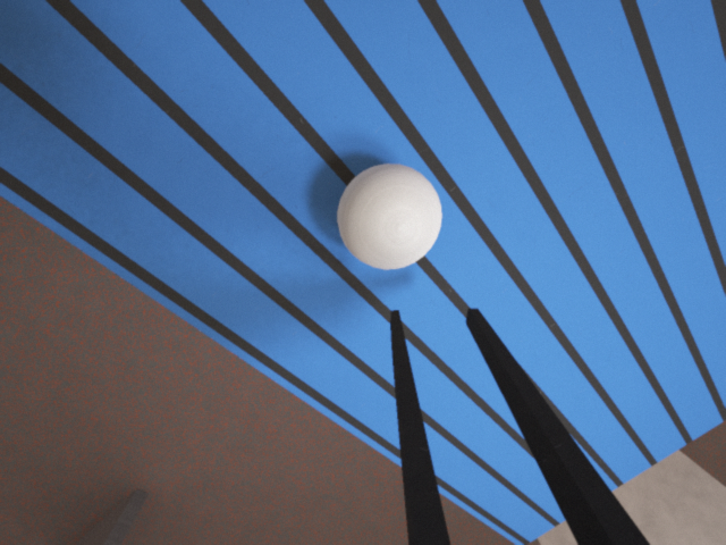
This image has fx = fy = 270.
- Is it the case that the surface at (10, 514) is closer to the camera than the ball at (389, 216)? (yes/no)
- no
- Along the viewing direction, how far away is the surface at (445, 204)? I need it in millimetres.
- approximately 215 mm
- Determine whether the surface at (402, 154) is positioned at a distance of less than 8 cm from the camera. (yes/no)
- no
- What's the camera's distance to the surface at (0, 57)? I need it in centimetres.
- approximately 15.4 cm
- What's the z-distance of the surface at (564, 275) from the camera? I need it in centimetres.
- approximately 25.2 cm
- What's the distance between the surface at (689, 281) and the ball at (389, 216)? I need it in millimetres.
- approximately 337 mm
